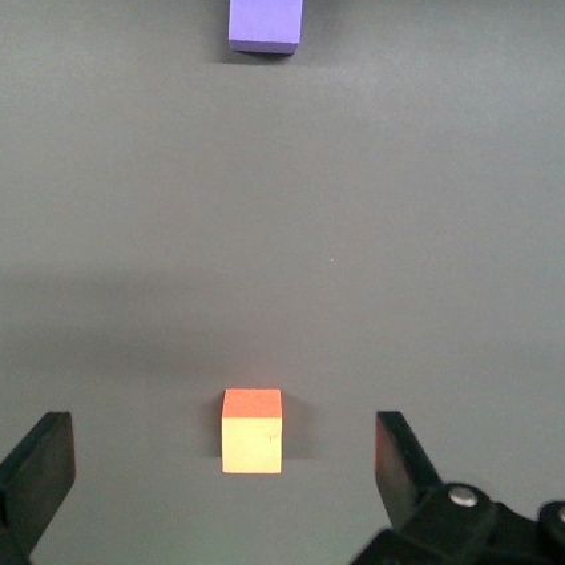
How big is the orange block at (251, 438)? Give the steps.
Real size ≈ 8.4 cm
Opposite edges: (251, 388), (251, 472)
Size in the image = 472 - 388 = 84 px
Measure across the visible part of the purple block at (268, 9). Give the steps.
Real size ≈ 6.0 cm
Opposite edges: (230, 7), (302, 11)
Size in the image = √((302 - 230)² + (11 - 7)²) = 72 px
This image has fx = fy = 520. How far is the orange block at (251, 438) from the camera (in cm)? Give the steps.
Depth = focal length · real size / size in the image = 520 · 8.4 / 84 = 52.0 cm
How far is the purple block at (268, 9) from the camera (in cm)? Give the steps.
Depth = focal length · real size / size in the image = 520 · 6.0 / 72 = 43.3 cm
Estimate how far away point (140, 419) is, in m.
0.576
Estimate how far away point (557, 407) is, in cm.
56.1
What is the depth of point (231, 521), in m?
0.602
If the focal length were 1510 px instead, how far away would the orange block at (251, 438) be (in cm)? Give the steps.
Depth = focal length · real size / size in the image = 1510 · 8.4 / 84 = 151.0 cm
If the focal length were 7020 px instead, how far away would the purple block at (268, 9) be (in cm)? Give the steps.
Depth = focal length · real size / size in the image = 7020 · 6.0 / 72 = 585.0 cm
